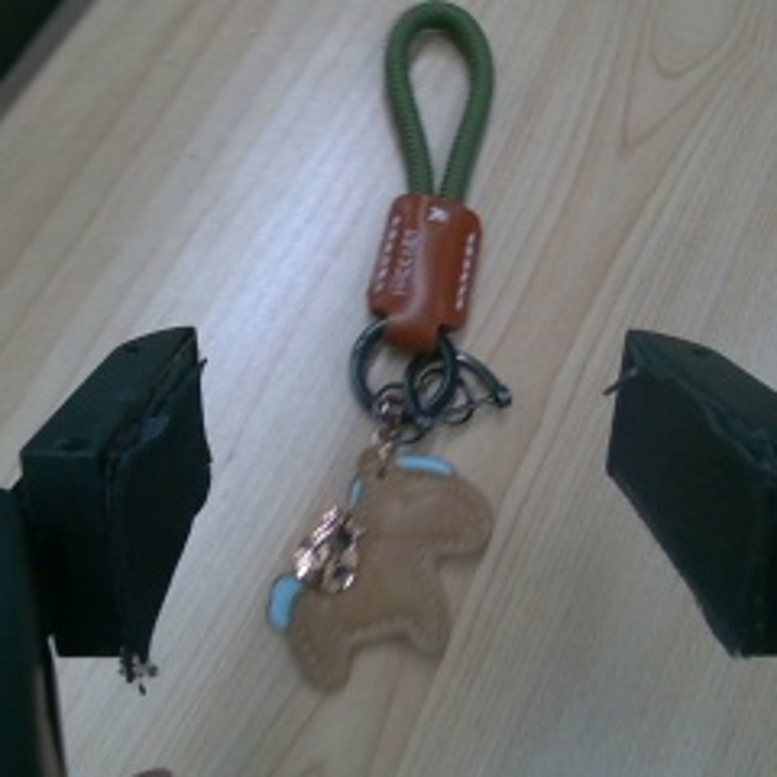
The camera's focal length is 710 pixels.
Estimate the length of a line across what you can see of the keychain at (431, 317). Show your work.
Actual span ≈ 16.5 cm
Opposite edges: (363, 643), (488, 51)
Span in the image = √((488 − 363)² + (643 − 51)²) = 605 px
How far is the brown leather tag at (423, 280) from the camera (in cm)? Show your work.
Actual span ≈ 4.0 cm
Opposite edges: (405, 349), (445, 202)
Span in the image = √((445 − 405)² + (349 − 202)²) = 152 px
Distance = focal length × actual span / span in the image = 710 × 4.0 / 152 = 18.7 cm
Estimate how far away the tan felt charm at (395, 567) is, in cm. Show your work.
Actual span ≈ 5.7 cm
Opposite edges: (339, 688), (443, 465)
Span in the image = √((443 − 339)² + (688 − 465)²) = 246 px
Distance = focal length × actual span / span in the image = 710 × 5.7 / 246 = 16.5 cm
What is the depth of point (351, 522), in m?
0.17
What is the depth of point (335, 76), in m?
0.20
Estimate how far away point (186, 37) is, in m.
0.20
